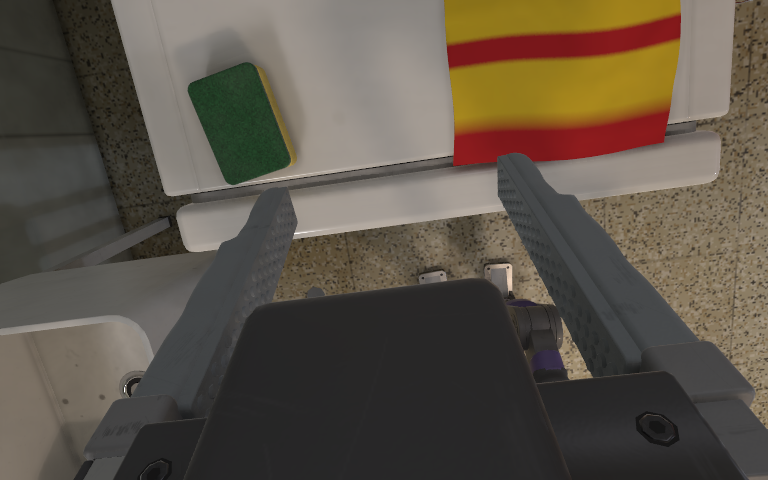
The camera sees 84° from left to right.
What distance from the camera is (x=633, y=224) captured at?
127.2 cm

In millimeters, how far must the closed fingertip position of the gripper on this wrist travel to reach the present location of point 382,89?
258

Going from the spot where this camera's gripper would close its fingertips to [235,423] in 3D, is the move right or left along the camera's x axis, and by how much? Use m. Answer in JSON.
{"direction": "left", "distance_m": 0.017}

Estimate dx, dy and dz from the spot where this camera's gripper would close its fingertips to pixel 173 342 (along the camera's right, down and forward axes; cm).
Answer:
(-5.2, 4.3, -7.0)

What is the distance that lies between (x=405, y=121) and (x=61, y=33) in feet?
4.260

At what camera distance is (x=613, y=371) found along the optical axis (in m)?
0.080

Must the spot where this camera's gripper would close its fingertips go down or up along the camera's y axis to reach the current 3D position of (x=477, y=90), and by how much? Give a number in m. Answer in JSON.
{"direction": "up", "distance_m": 0.118}

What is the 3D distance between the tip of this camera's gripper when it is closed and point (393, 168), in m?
0.268

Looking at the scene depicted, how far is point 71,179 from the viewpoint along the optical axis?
1.154 m

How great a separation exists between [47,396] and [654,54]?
113.1 centimetres

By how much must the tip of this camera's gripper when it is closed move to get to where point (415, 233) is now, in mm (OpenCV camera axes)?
(93, 0, 1137)

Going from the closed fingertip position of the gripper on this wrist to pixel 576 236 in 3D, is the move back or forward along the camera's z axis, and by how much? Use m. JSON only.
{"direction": "back", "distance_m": 0.060}

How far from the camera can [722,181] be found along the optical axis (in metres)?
1.230

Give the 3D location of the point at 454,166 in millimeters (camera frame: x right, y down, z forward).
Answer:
(71, -74, 427)

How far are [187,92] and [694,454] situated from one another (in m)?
0.449

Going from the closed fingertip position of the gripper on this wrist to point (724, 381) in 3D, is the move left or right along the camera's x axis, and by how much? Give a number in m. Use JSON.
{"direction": "right", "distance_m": 0.050}

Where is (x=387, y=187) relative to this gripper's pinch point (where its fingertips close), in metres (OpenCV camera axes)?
(0.000, -0.033, 0.256)

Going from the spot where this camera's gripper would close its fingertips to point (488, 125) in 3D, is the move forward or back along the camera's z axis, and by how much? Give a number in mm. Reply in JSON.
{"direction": "forward", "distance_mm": 232}

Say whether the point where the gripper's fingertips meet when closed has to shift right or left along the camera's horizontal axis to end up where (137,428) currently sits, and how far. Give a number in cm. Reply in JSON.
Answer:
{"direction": "left", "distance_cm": 4.7}

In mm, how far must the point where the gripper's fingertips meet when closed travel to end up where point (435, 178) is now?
260
